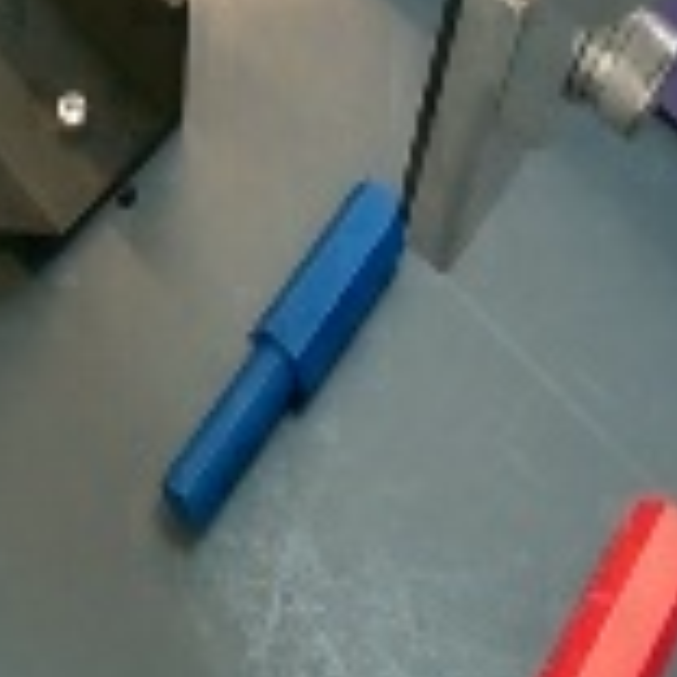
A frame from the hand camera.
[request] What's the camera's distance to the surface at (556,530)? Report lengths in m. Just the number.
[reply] 0.314
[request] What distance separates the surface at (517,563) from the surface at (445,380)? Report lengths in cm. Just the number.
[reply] 4.5
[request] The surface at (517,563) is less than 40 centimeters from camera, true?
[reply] yes
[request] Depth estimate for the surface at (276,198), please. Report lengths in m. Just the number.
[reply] 0.340
